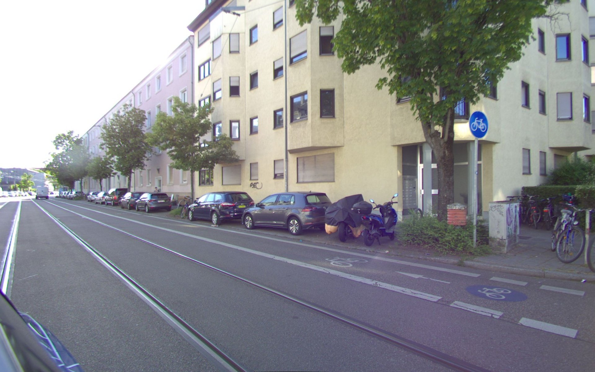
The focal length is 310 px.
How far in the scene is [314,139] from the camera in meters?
13.5

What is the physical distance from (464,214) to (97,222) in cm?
1622

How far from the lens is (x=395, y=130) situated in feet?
37.4

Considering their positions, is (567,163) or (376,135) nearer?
(376,135)

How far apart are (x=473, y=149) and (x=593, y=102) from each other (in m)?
9.74

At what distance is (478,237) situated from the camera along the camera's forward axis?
6791 millimetres

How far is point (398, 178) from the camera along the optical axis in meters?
11.5

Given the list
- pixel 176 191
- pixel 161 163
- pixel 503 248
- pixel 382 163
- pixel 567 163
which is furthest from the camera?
pixel 161 163

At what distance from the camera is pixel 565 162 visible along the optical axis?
13.3 m

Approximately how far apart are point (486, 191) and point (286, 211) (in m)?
7.37

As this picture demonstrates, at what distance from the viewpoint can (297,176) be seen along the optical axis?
621 inches

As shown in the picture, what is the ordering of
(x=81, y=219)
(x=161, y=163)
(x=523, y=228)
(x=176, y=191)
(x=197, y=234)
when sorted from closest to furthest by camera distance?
(x=523, y=228) → (x=197, y=234) → (x=81, y=219) → (x=176, y=191) → (x=161, y=163)

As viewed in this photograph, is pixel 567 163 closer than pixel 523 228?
No

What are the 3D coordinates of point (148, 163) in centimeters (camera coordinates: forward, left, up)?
(3449, 1612, 231)

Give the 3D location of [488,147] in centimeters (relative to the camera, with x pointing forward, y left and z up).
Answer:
(1128, -712, 133)

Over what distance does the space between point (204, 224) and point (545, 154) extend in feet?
53.2

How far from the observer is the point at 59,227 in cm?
1349

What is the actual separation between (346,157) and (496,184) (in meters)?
5.60

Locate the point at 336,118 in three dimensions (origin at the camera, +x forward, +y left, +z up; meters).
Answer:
(13.49, -1.92, 2.80)

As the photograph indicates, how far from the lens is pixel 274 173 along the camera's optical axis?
17.2 metres

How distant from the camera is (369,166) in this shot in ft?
40.8

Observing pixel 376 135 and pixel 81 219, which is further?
pixel 81 219

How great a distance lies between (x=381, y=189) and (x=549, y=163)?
8754mm
